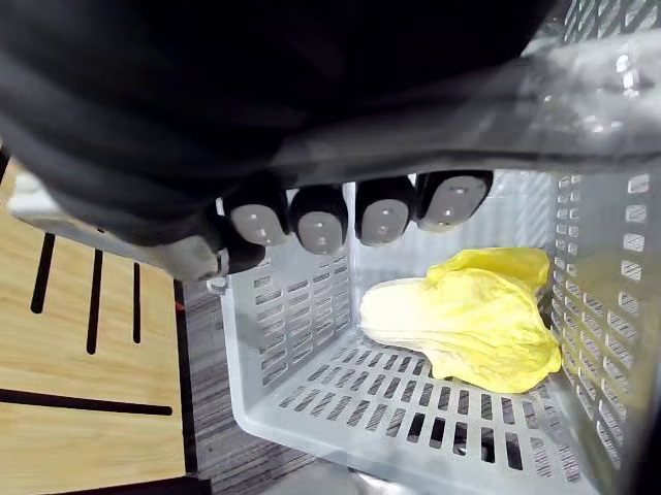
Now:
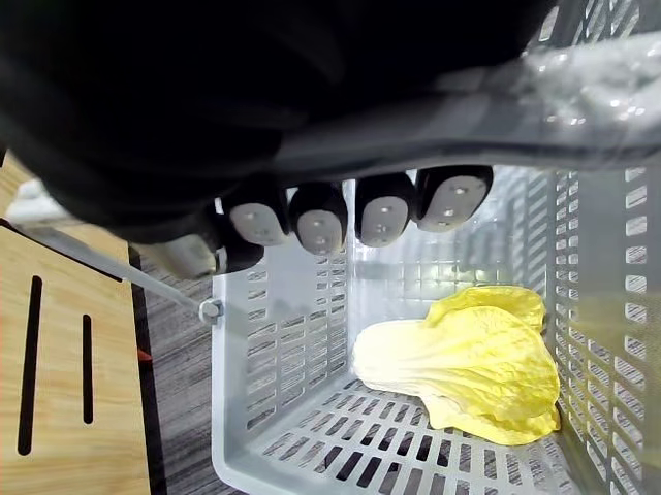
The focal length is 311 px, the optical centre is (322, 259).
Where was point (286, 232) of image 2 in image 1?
on the gripper
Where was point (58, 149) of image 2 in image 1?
on the gripper
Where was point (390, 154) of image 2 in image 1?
on the gripper
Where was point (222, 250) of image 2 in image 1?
on the gripper
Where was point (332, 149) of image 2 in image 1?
on the gripper
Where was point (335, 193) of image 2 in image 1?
on the gripper
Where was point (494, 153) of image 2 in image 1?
on the gripper
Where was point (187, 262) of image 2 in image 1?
on the gripper
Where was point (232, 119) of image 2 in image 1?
on the gripper
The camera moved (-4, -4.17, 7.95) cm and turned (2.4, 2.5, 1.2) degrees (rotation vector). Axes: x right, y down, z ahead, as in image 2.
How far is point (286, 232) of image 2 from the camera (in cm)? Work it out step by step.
Same point in image 1: it moves with the camera, so can't triangulate
Estimated depth ~ 9.0 cm
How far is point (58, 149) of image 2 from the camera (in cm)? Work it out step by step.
Same point in image 1: it moves with the camera, so can't triangulate
Estimated depth ~ 5.1 cm
